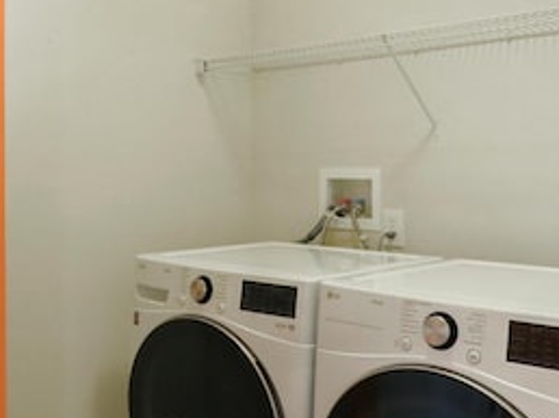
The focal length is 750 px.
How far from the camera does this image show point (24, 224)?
2177 mm

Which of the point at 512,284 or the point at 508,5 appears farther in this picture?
the point at 508,5

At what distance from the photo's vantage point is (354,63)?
263 cm

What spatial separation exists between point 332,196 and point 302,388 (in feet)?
3.37

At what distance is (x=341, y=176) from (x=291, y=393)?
3.40ft

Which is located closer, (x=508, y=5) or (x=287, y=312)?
(x=287, y=312)

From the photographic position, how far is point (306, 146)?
2765 millimetres

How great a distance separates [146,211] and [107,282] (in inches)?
11.2

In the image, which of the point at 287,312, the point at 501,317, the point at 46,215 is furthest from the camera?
the point at 46,215

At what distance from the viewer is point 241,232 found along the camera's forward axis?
9.53ft

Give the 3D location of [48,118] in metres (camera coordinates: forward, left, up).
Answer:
(2.23, 0.71, 0.28)

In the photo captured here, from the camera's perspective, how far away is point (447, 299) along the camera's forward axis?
1.60m

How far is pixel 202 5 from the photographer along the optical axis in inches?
107

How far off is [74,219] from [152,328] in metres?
0.48

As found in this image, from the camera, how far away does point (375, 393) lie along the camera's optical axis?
166 cm

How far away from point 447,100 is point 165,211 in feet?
3.19

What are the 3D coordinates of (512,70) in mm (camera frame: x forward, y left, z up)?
(2318, -642, 401)

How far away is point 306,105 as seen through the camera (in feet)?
9.05

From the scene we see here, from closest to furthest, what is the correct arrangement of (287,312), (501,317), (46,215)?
(501,317), (287,312), (46,215)

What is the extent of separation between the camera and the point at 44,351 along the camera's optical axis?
88.9 inches

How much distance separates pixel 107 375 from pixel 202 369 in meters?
0.61

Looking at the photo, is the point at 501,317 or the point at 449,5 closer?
the point at 501,317

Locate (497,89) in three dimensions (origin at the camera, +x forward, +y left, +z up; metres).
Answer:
(2.34, -0.61, 0.35)
